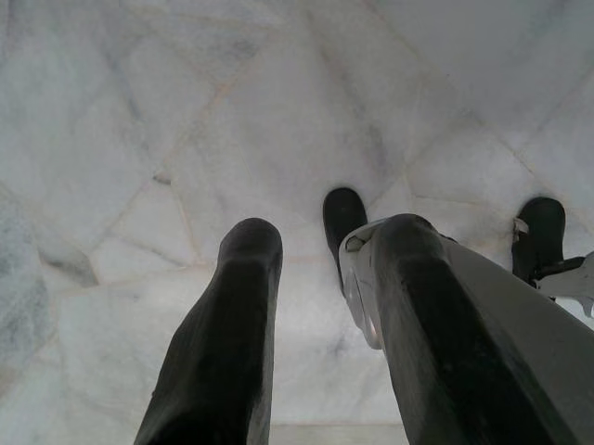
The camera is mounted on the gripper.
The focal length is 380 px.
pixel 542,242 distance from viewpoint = 545 millimetres
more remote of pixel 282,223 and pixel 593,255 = Pixel 282,223
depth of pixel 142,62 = 582 millimetres
